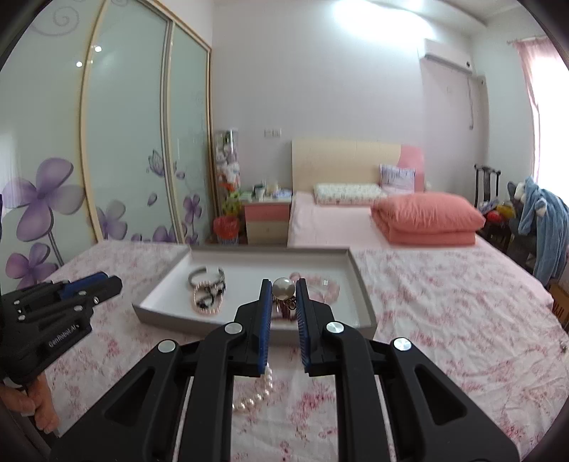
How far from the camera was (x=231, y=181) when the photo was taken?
2159 mm

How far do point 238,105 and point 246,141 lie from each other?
0.426 m

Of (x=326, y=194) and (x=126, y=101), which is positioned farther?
(x=326, y=194)

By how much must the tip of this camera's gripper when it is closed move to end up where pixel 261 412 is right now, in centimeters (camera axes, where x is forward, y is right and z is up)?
(2.5, -2.2, -13.6)

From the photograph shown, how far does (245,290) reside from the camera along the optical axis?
34.2 cm

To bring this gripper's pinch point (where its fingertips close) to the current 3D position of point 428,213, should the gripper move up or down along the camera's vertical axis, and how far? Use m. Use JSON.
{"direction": "up", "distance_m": 0.135}

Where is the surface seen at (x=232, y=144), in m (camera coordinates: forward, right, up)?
(2.051, -0.517, 0.872)

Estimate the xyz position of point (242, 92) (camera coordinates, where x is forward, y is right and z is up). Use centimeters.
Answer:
(200.2, -44.6, 149.0)

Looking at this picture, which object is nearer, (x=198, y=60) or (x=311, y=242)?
(x=311, y=242)

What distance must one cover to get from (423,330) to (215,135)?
7.792 feet

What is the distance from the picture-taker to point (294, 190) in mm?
2263

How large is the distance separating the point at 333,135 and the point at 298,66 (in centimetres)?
87.7

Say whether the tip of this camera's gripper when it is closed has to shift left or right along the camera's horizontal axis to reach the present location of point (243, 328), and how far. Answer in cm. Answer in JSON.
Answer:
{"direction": "left", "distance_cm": 1.7}

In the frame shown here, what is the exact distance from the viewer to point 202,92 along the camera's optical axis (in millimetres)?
1849

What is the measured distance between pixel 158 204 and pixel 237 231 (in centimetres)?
89.4

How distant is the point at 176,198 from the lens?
1.588 m

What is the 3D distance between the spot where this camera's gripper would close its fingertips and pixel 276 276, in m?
0.253

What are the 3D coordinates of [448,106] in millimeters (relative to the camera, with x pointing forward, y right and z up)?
(1790, 2020, 1527)

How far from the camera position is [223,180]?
2164 millimetres

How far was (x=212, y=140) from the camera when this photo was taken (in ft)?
7.103

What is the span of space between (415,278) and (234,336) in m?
0.381

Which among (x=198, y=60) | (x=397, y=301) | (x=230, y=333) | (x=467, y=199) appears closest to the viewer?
(x=230, y=333)

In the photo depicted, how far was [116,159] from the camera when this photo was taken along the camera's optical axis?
0.937 metres

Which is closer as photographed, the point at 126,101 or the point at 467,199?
the point at 126,101

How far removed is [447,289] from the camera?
0.300 meters

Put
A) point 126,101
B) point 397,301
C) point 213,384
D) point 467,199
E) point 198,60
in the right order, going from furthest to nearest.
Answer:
1. point 467,199
2. point 198,60
3. point 126,101
4. point 397,301
5. point 213,384

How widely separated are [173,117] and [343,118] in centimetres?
164.7
